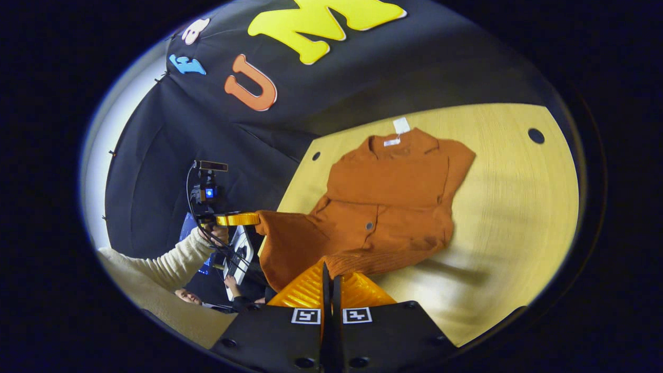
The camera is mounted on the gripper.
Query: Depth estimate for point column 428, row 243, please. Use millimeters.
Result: ~268 mm.
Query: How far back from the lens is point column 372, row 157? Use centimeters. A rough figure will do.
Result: ~53 cm.
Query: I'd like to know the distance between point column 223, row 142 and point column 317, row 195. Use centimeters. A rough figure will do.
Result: ~79 cm.
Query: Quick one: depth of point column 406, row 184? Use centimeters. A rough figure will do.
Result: ~38 cm.
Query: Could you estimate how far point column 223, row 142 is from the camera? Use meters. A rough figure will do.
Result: ~0.91 m.
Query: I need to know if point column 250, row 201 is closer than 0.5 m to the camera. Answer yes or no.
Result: No.
